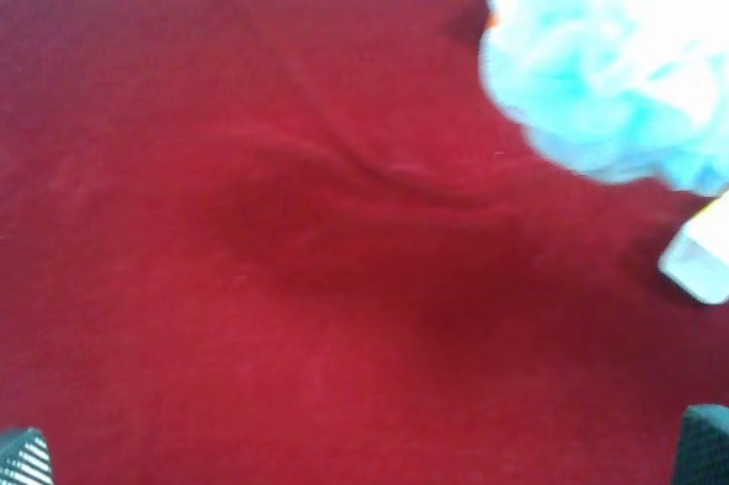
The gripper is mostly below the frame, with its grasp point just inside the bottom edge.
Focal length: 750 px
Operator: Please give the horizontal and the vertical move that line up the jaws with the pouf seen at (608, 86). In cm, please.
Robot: Shift 10.2 cm right and 3.1 cm up.
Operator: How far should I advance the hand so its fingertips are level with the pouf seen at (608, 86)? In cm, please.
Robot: Approx. 19.9 cm.
